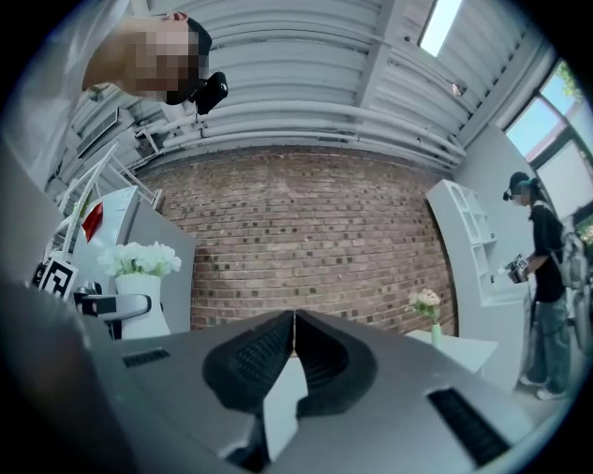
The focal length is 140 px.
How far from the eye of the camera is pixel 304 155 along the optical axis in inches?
51.27

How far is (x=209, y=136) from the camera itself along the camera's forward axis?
1.07 m

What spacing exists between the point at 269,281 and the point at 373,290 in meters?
0.70

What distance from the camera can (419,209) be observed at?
1.17 m

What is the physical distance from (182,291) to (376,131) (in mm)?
2128

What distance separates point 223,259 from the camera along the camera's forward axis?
0.89 metres

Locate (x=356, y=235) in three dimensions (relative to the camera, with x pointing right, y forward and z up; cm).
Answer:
(44.8, 101.1, 1.0)

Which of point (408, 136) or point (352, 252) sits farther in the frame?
point (408, 136)

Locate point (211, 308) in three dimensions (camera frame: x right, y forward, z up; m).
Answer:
(-0.544, 0.769, -0.458)

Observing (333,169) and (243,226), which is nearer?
(243,226)

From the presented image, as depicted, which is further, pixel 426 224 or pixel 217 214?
pixel 426 224

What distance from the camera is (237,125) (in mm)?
1053

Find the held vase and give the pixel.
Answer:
[140, 285]

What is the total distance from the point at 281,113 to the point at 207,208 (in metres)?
1.10

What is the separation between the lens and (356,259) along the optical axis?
3.088 feet

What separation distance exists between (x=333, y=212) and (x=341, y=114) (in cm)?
104.6

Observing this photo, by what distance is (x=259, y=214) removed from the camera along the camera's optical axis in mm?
1025

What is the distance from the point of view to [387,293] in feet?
2.82
